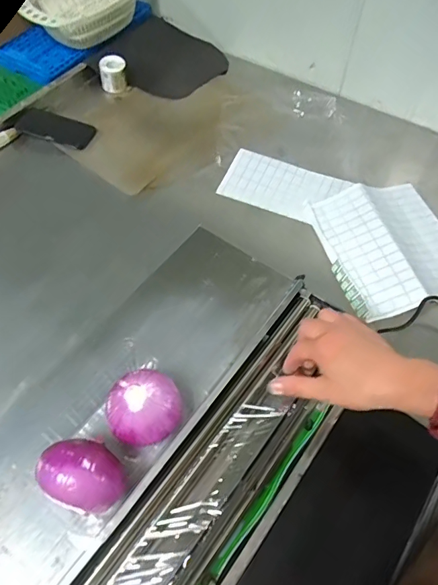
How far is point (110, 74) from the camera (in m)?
1.030
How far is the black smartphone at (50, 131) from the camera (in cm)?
98.2
